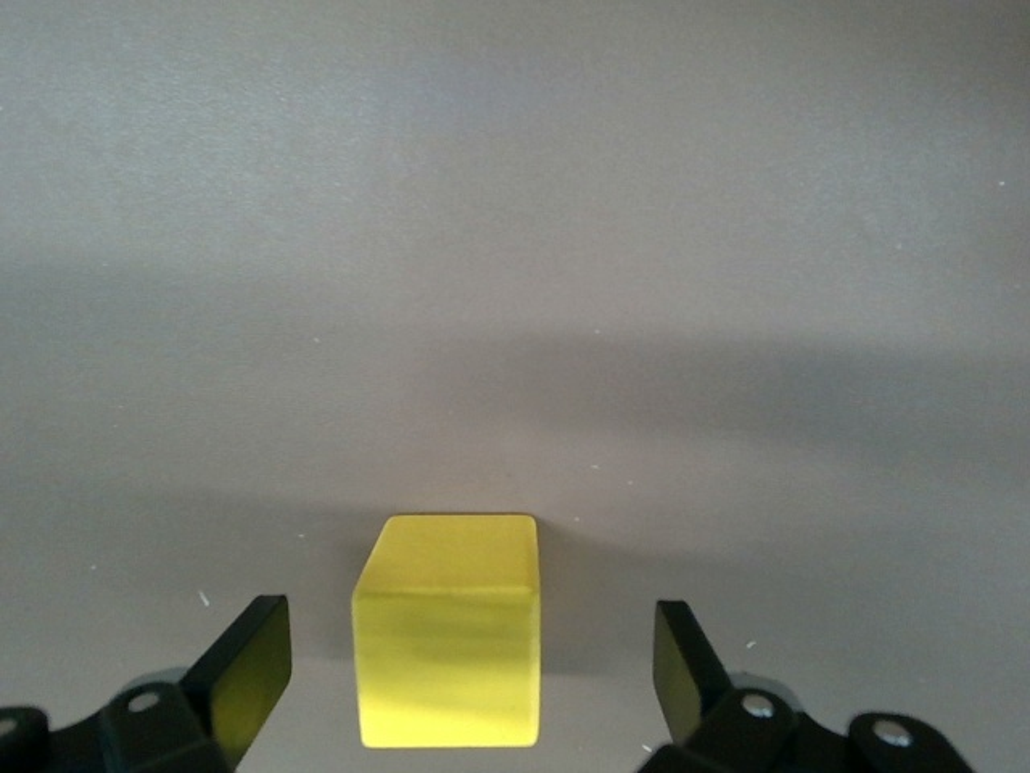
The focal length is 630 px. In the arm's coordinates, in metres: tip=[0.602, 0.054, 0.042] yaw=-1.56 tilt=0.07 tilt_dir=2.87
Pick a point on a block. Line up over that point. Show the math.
Block: at (448, 628)
Spot straight below the gripper: (478, 614)
Gap right in the image ≈ -0.008 m
Gap up in the image ≈ -0.004 m
Image right, in the arm's axes = (cos(yaw), sin(yaw)) = (cos(-1.56), sin(-1.56)) = (0.011, -1.000)
Image up, in the arm's axes = (-sin(yaw), cos(yaw)) = (1.000, 0.011)
Move = gap right × image right + gap up × image up = -0.008 × (0.011, -1.000) + (-0.004) × (1.000, 0.011) = (-0.004, 0.008) m
New position = tip + move = (0.602, 0.054) + (-0.004, 0.008) = (0.598, 0.062) m
Length of the move = √((-0.004)² + 0.008²) = 0.009 m
Lined up already (within 0.02 m)? 0.009 < 0.02, so yes
